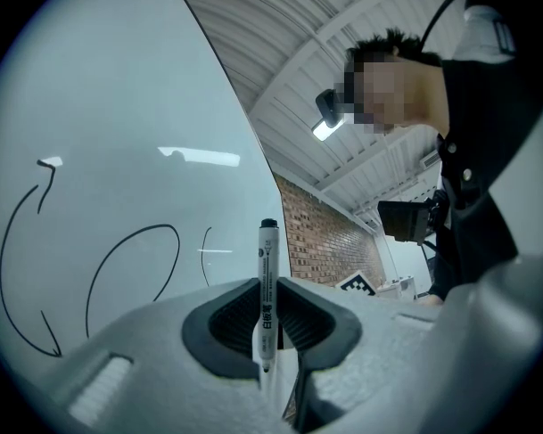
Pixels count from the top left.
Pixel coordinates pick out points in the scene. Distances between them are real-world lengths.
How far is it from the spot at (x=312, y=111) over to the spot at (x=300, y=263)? approximately 1.79 m
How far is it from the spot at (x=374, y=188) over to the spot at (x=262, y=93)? approximately 3.18 m
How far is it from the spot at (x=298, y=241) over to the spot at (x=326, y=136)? approximately 1.17 m
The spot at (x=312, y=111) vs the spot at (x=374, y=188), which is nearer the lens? the spot at (x=312, y=111)
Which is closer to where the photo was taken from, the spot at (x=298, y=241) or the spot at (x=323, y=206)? the spot at (x=298, y=241)
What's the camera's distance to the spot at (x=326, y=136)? approximately 1.25 m
